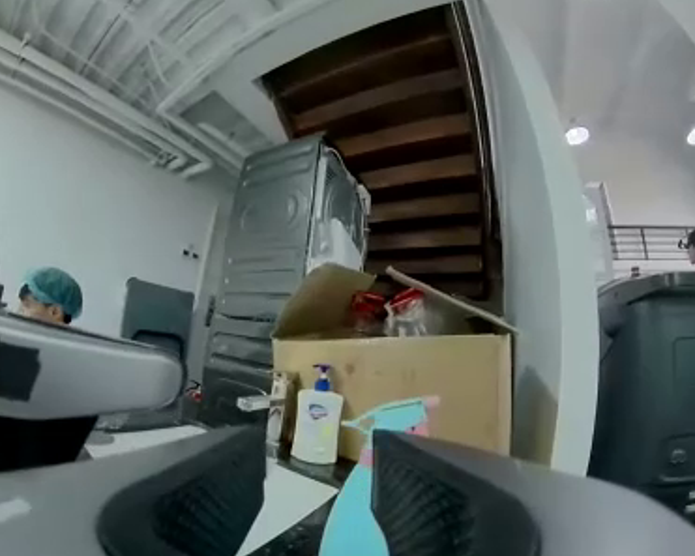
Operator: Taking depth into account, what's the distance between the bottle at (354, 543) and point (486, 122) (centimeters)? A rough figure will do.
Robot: About 222 centimeters.
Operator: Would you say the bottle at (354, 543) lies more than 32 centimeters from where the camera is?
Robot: No.
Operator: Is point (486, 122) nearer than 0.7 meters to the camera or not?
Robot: No.
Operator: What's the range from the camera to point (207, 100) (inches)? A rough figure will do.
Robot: About 75 inches.
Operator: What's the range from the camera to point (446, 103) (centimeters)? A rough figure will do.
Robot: About 157 centimeters.
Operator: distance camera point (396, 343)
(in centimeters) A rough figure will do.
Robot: About 52 centimeters.
